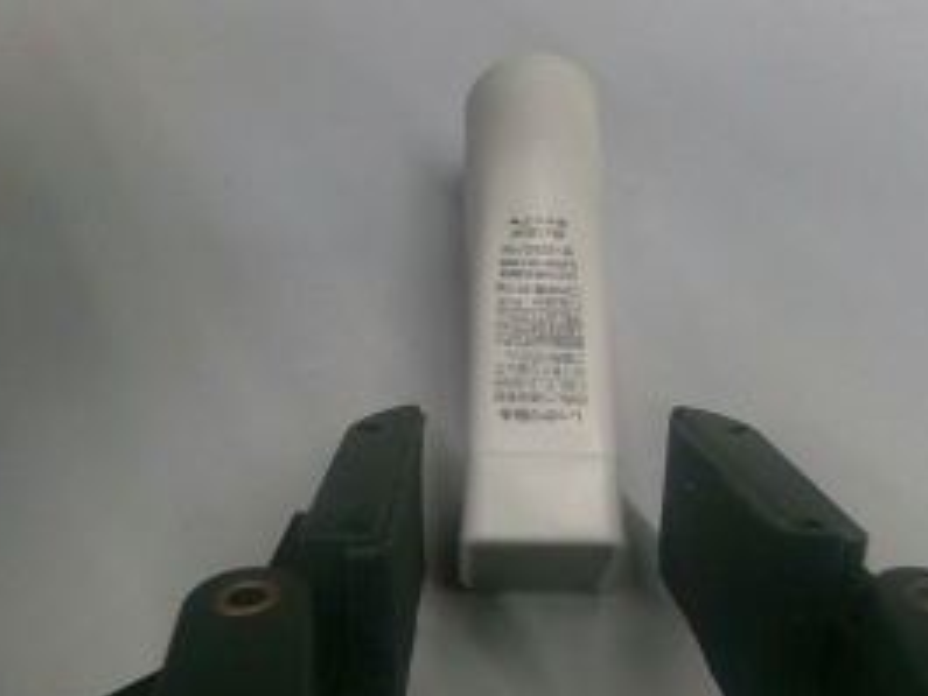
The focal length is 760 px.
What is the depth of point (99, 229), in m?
0.141
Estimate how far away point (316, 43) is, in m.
0.172
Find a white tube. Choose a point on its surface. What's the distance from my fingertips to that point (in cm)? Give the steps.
Where the fingertips would meet: at (523, 464), depth ≈ 11.2 cm
White tube: at (541, 508), depth ≈ 8.0 cm
Ahead = object depth − fingertip depth = 8.0 − 11.2 = -3.2 cm
Right of the fingertips ≈ -0.1 cm
Down from the fingertips ≈ 0.3 cm
Straight-line distance = √(ahead² + right² + down²) = √((-3.2)² + (-0.1)² + 0.3²) = 3.2 cm
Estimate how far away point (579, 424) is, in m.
0.085
